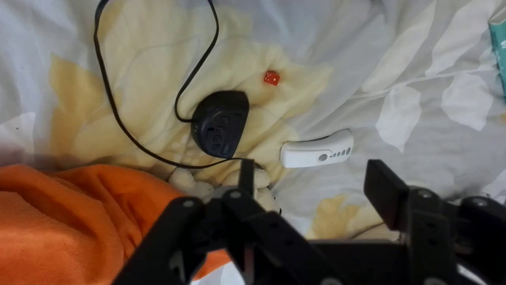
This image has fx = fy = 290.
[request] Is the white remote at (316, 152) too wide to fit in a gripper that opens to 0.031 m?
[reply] Yep.
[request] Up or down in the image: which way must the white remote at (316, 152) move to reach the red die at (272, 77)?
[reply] Up.
